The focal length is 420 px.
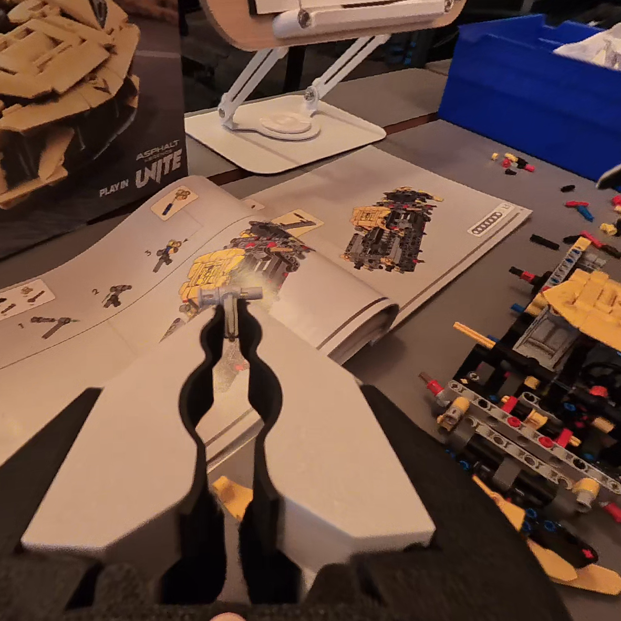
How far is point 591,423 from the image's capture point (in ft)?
0.797

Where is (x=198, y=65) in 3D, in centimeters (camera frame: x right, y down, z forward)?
(-66.3, -137.4, 246.4)

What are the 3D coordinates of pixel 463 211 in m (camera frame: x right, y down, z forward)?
(0.141, -0.091, 0.456)

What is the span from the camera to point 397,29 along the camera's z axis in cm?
46.7

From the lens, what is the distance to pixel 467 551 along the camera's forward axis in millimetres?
65

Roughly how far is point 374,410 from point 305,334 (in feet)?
0.533

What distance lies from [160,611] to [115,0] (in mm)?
362

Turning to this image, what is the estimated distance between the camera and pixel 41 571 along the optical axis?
5.1cm

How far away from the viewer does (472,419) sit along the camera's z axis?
0.798 ft

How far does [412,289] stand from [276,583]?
234mm

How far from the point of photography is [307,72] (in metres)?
2.839

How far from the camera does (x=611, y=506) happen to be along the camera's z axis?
0.726 ft

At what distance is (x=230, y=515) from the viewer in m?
0.192

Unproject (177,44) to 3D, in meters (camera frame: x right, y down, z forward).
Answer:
(-0.110, -0.209, 0.343)

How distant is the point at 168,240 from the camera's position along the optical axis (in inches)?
11.73
